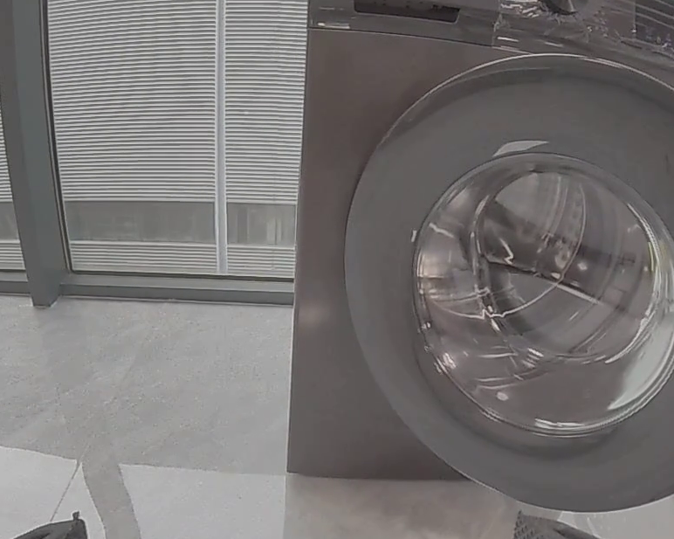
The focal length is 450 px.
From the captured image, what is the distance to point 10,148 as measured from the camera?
106.2cm

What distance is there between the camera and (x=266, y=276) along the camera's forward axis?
1.439 m

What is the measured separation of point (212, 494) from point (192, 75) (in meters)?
1.065

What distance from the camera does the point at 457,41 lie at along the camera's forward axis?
49.5cm

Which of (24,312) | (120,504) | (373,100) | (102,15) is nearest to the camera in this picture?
(373,100)

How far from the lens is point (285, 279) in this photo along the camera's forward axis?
144.2 cm

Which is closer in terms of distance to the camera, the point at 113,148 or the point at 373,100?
the point at 373,100

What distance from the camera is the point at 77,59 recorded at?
1127 mm

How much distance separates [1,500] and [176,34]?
1.191 meters

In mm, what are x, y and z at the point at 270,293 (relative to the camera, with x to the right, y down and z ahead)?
(-204, 74, 1382)

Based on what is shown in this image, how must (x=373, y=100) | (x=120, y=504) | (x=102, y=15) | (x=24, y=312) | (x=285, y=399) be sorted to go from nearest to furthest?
(x=373, y=100) → (x=120, y=504) → (x=285, y=399) → (x=102, y=15) → (x=24, y=312)

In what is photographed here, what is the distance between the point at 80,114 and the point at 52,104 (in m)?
0.098

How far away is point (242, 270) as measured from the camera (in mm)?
1423

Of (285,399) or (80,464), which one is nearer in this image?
(80,464)

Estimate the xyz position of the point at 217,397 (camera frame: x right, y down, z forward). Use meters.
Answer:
(-0.263, 0.285, 0.964)

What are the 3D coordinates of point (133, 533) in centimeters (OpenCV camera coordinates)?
(-32.1, 42.3, 61.3)

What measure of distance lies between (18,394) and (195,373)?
0.425m

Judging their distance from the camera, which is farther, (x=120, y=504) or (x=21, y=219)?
(x=21, y=219)

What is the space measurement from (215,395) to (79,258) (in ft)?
2.549

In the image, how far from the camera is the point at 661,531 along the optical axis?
2.234ft

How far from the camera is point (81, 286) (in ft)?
4.353

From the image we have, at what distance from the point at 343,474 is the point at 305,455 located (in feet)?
0.276

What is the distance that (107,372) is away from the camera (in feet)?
3.267
